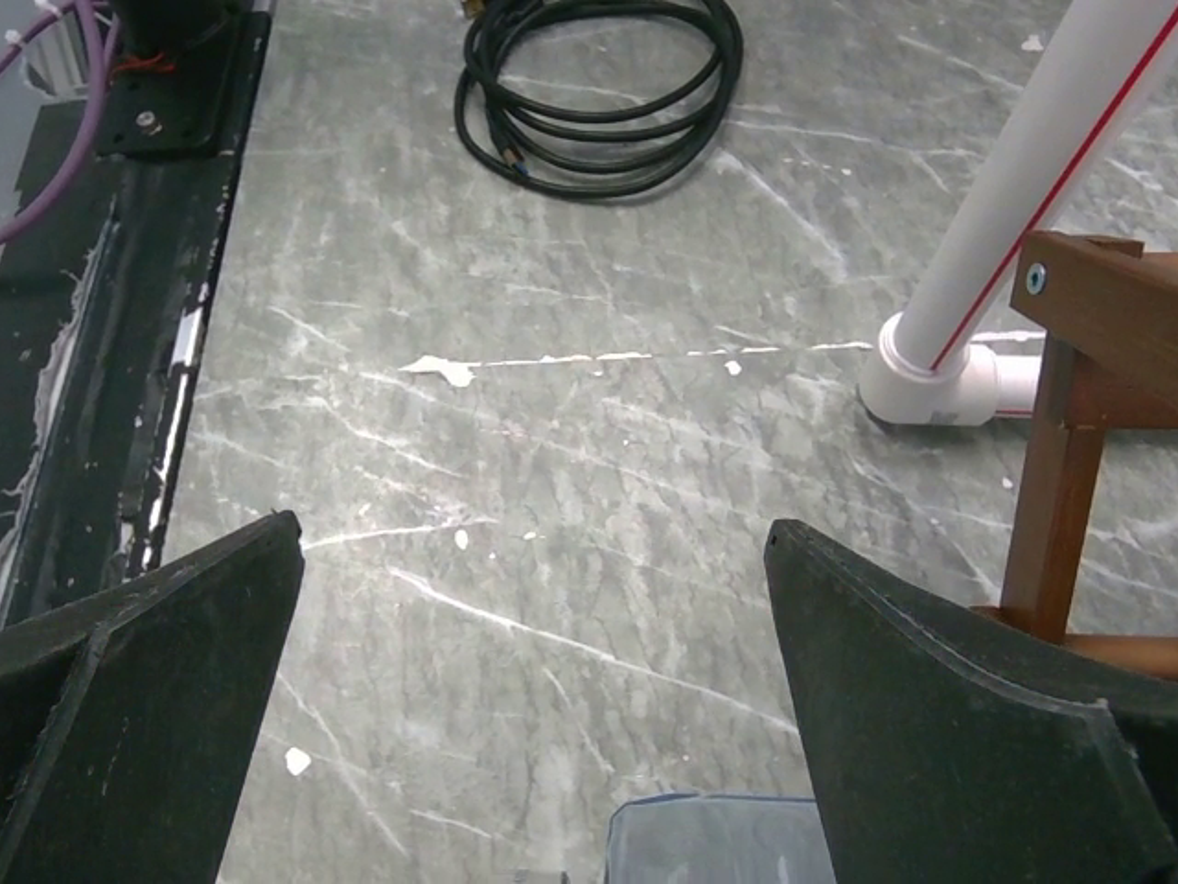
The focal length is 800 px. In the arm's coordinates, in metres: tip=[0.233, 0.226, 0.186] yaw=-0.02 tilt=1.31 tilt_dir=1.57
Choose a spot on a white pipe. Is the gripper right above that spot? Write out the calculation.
White pipe: pixel (1116, 45)
Where the gripper would land: (584, 682)
Error right in the picture ≈ 0.127 m
Error up in the picture ≈ 0.102 m
Picture right, in the arm's axes = (cos(yaw), sin(yaw)) = (cos(-0.02), sin(-0.02)) = (1.000, -0.020)
Picture up, in the arm's axes = (-sin(yaw), cos(yaw)) = (0.020, 1.000)
Move = error right × picture right + error up × picture up = 0.127 × (1.000, -0.020) + 0.102 × (0.020, 1.000) = (0.129, 0.099) m
Target = tip + move = (0.233, 0.226) + (0.129, 0.099) = (0.362, 0.325) m
Length of the move = √(0.129² + 0.099²) = 0.163 m
Lined up (within 0.02 m)? 0.163 ≥ 0.02, so no
